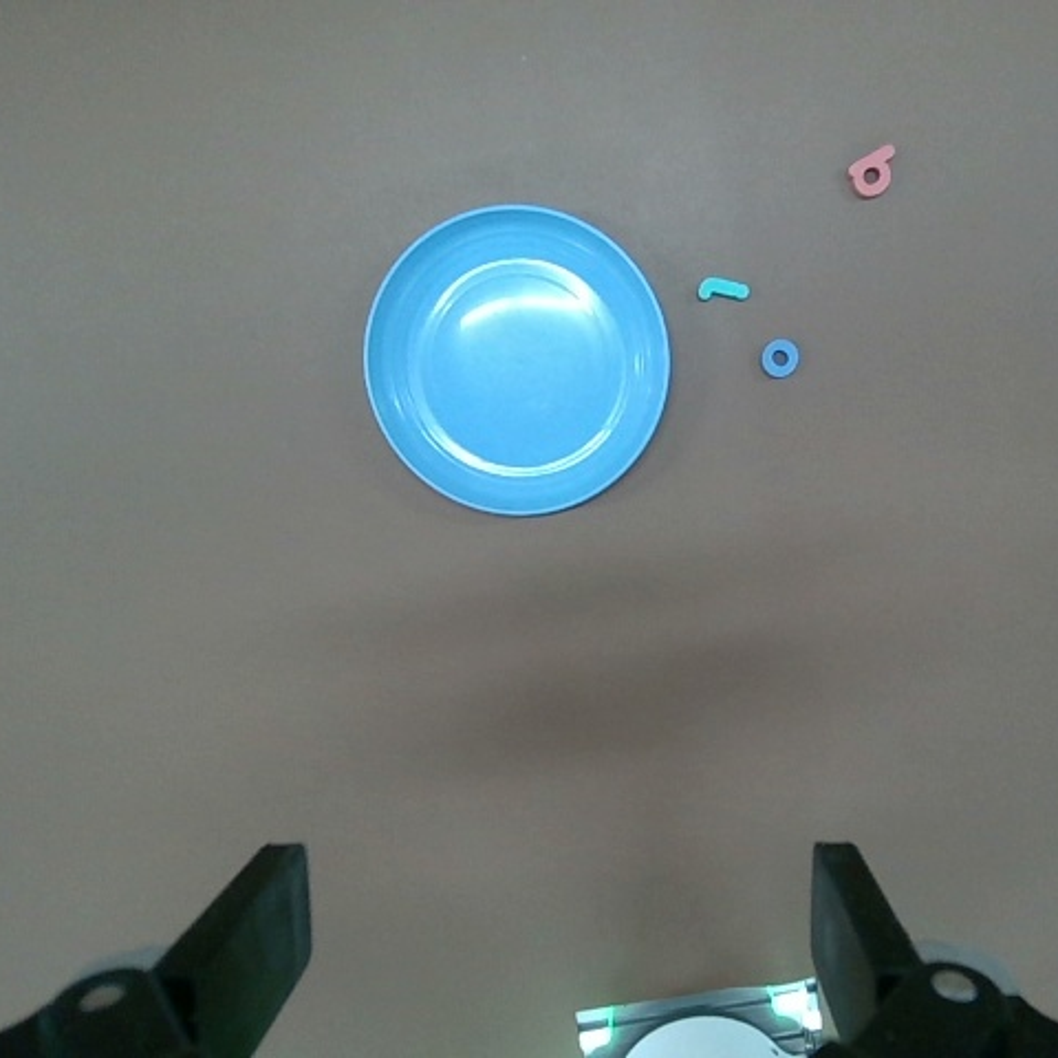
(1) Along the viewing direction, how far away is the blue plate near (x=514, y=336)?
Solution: 56.7 centimeters
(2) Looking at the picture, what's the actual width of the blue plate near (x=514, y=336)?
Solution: 19.6 centimeters
